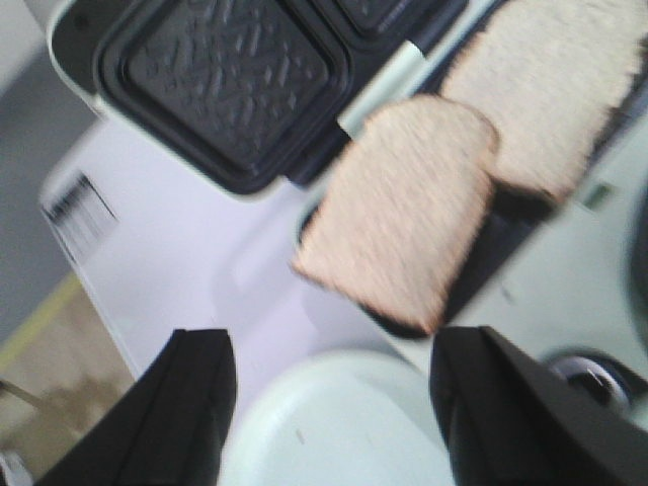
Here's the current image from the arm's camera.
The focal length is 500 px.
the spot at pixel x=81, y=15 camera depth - 24.5 cm.
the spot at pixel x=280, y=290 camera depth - 40.4 cm.
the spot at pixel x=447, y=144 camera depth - 28.5 cm.
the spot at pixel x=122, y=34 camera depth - 25.7 cm.
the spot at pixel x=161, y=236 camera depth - 49.6 cm.
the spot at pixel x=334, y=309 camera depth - 37.4 cm.
